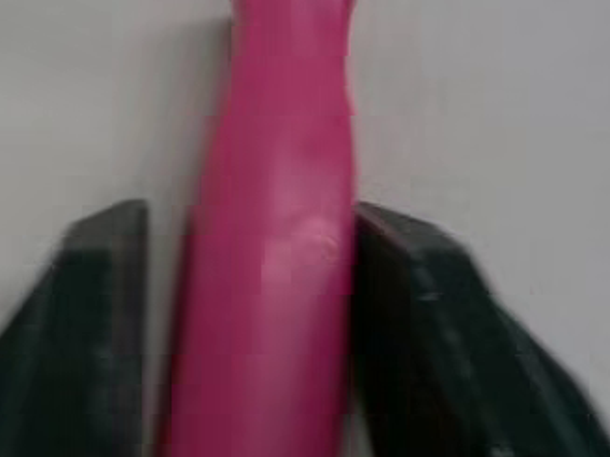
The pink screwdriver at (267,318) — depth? The image puts the pink screwdriver at (267,318) at a depth of 8.1cm.
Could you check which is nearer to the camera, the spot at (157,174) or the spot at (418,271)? When the spot at (157,174) and the spot at (418,271) are compared by distance to the camera, the closer is the spot at (418,271).
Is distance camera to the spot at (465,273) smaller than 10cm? Yes
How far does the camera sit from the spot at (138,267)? The camera is separated from the spot at (138,267) by 8.2cm.
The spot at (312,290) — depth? In this image, the depth of the spot at (312,290) is roughly 8.3cm.
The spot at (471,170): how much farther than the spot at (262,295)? Depth-wise, the spot at (471,170) exceeds the spot at (262,295) by 2.4cm.
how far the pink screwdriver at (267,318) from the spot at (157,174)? distance from the pink screwdriver at (267,318) to the spot at (157,174) is roughly 3.1cm
